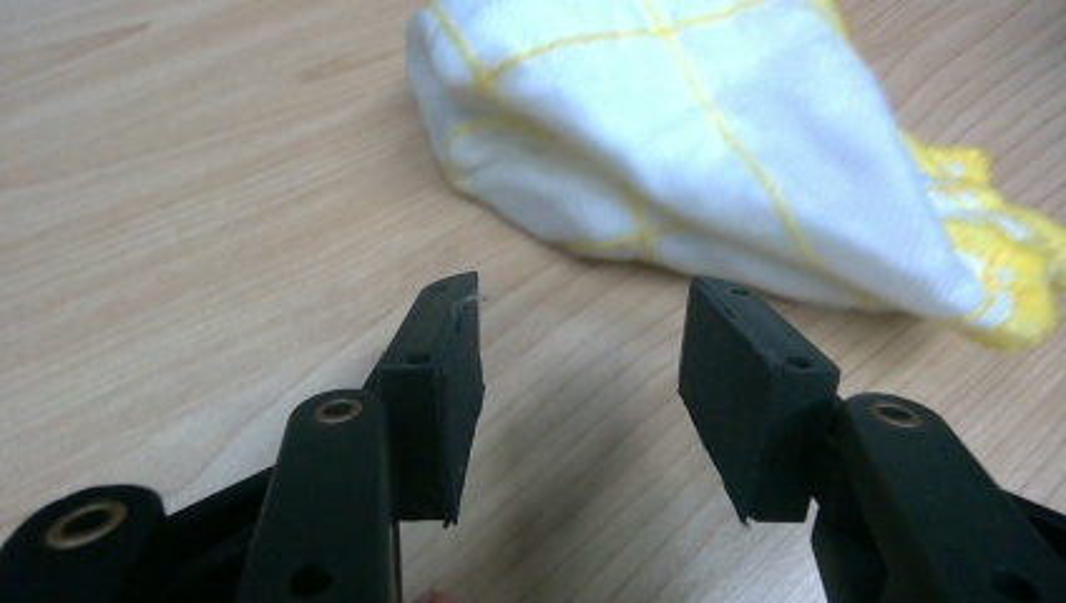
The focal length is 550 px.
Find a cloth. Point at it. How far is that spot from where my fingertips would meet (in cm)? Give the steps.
Where the fingertips would meet: at (579, 338), depth ≈ 11.4 cm
Cloth: at (702, 139), depth ≈ 12.0 cm
Ahead = object depth - fingertip depth = 12.0 - 11.4 = 0.6 cm
Right of the fingertips ≈ 2.8 cm
Down from the fingertips ≈ -4.3 cm
Total distance = sqrt(ahead^2 + right^2 + down^2) = sqrt(0.6^2 + 2.8^2 + (-4.3)^2) = 5.2 cm
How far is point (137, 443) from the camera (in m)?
0.119
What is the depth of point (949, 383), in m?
0.130
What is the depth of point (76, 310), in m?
0.134
